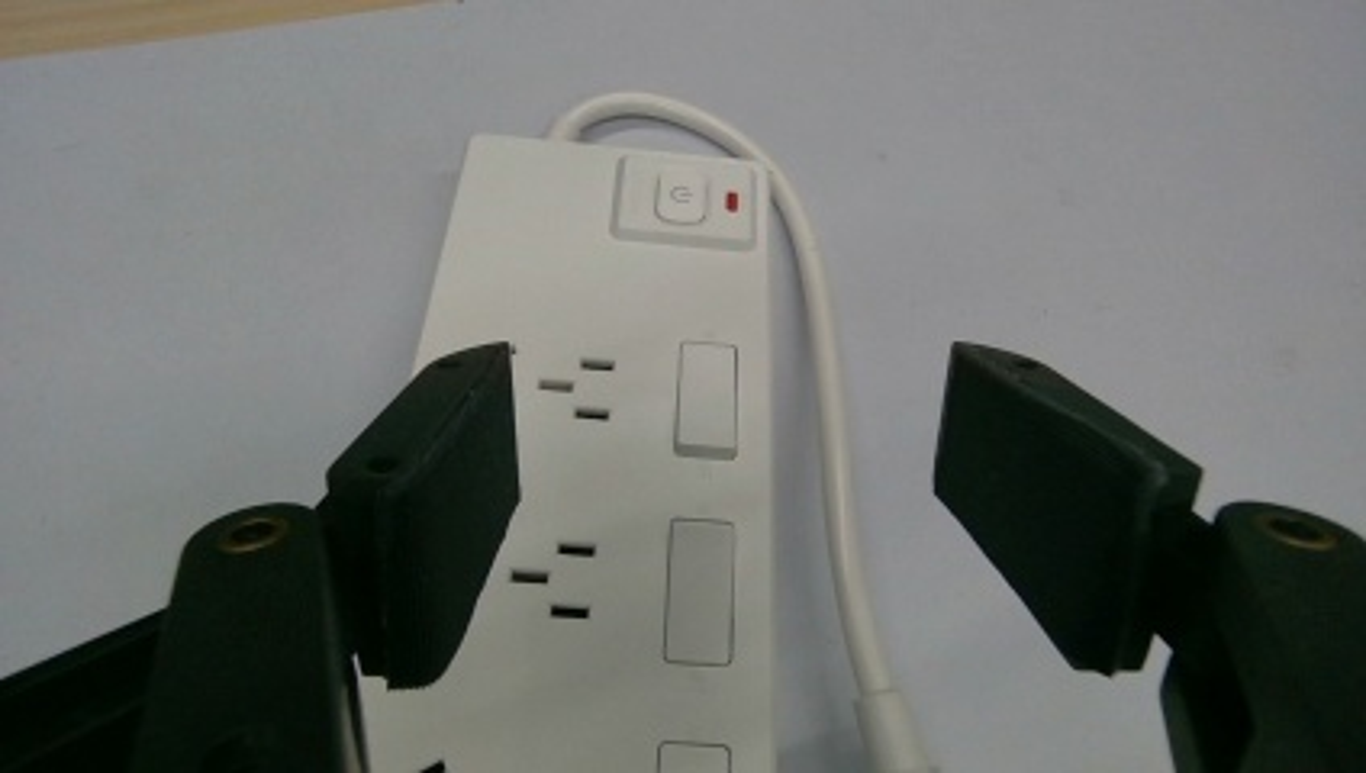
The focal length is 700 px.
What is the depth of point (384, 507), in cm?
7.0
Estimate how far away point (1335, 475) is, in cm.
19.7
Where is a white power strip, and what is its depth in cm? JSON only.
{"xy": [604, 256], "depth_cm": 18.0}
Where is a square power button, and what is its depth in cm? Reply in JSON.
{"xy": [684, 198], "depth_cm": 18.8}
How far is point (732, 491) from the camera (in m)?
0.156
